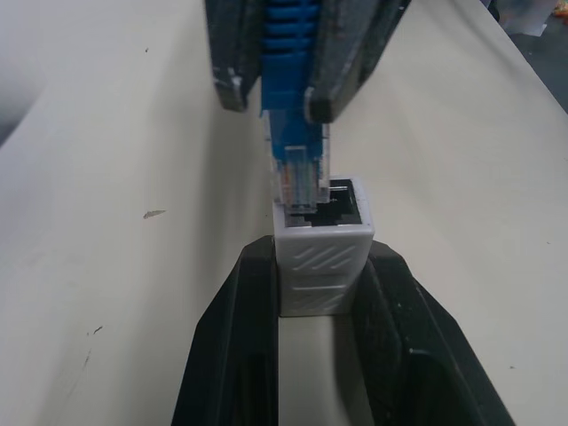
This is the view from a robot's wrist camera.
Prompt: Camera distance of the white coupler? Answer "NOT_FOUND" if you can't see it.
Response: 7.4 centimeters

